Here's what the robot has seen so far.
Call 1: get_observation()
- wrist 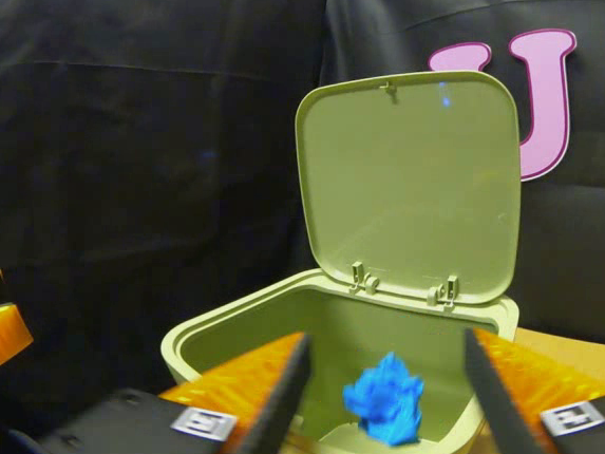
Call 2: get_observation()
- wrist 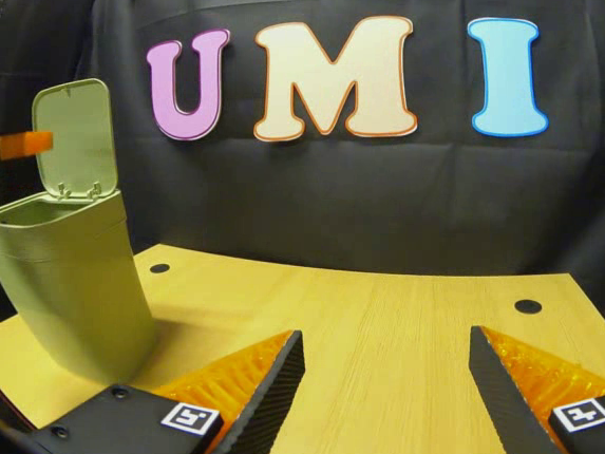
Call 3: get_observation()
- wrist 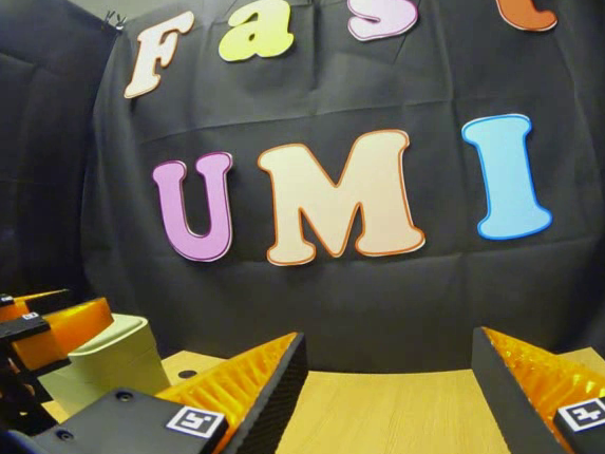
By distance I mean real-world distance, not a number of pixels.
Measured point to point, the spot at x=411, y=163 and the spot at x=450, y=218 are 16 cm apart.
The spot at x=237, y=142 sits 82 cm from the camera.
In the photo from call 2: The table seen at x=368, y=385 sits 42 cm from the camera.
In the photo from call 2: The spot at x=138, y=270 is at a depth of 81 cm.
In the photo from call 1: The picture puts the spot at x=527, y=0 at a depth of 37 cm.
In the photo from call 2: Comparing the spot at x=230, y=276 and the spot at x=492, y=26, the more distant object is the spot at x=230, y=276.
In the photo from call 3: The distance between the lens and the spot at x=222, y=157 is 82 cm.
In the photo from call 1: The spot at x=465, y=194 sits 23 cm from the camera.
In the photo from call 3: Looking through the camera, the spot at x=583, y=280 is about 53 cm away.
